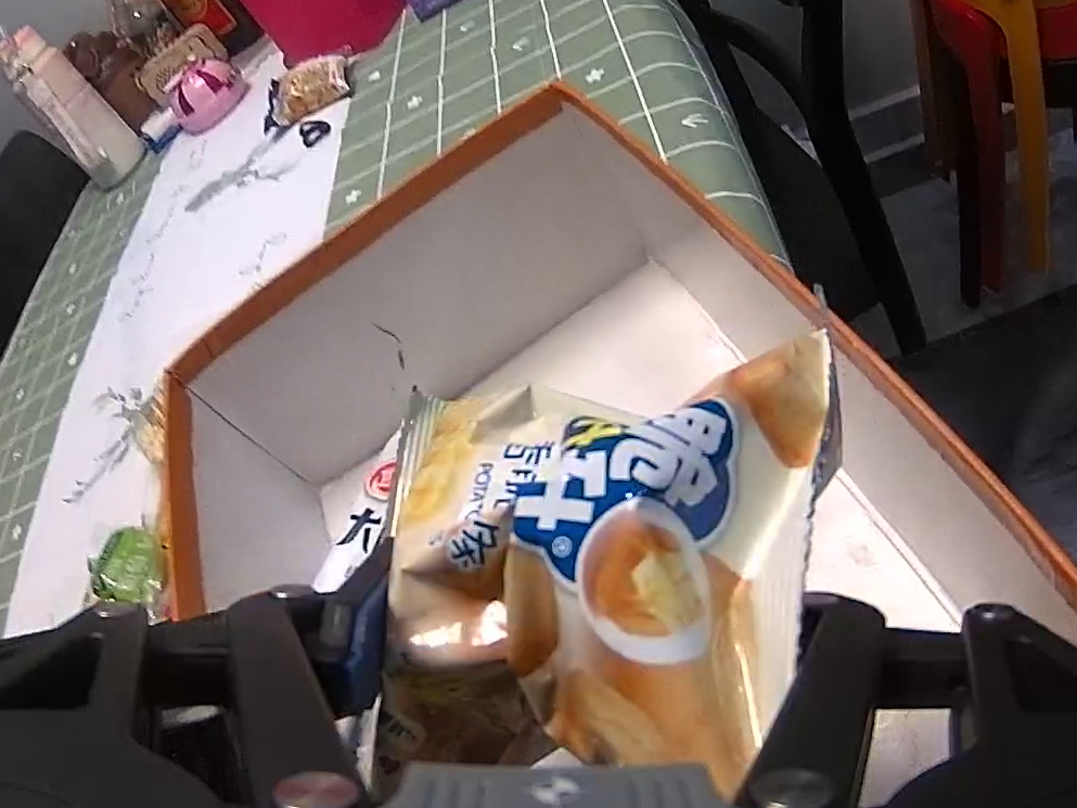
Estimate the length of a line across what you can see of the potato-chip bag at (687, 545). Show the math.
True size: about 3.6 cm
Edge pixels: (513, 509), (805, 570)
Size in the image = sqrt((805 - 513)^2 + (570 - 509)^2) = 298 px
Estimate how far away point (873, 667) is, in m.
0.08
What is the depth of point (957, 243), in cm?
117.8
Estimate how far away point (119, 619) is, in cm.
8.1
